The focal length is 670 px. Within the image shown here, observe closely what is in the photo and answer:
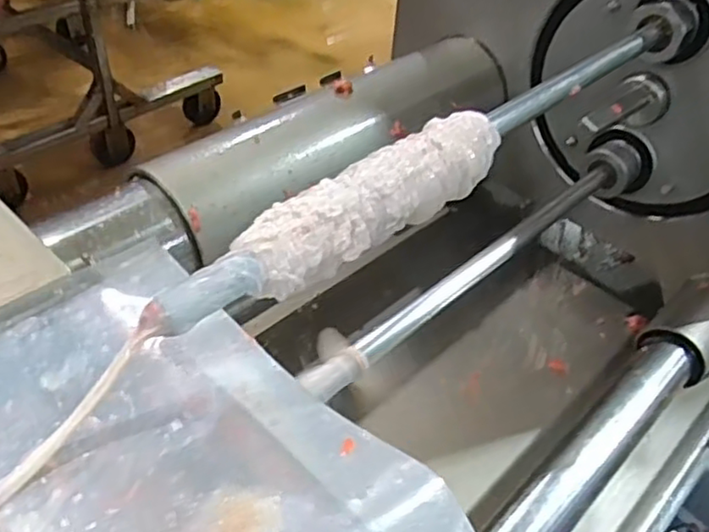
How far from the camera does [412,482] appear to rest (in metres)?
0.301

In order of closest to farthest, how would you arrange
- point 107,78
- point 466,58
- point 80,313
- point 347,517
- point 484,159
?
1. point 347,517
2. point 80,313
3. point 484,159
4. point 466,58
5. point 107,78

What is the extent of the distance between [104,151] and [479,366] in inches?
89.68

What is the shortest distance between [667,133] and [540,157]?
15.6 cm

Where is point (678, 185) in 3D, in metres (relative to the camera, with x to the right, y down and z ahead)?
(0.329, -0.082, 0.676)

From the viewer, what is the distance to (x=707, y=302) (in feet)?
2.162

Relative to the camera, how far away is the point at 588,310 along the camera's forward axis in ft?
2.625

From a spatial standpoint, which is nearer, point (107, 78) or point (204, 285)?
point (204, 285)

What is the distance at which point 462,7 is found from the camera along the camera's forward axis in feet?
2.542

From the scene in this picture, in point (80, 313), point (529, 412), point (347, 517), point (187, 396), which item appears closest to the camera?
point (347, 517)

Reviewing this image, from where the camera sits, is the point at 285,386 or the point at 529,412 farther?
the point at 529,412

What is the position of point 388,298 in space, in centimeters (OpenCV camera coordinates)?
(4.1, 3.9, 79.8)

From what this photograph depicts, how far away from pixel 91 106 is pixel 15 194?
0.417 metres

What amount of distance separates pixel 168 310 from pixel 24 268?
203 millimetres

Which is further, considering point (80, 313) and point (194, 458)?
point (80, 313)

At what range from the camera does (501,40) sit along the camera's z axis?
2.462 feet

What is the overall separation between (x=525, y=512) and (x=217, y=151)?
1.256 ft

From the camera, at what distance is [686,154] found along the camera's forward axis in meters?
0.661

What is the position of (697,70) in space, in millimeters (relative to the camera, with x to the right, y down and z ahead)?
(320, -182, 621)

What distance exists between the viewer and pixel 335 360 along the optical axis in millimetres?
474

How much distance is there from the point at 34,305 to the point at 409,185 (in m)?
0.214

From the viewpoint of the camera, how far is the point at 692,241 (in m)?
0.703

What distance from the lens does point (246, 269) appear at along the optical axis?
318mm
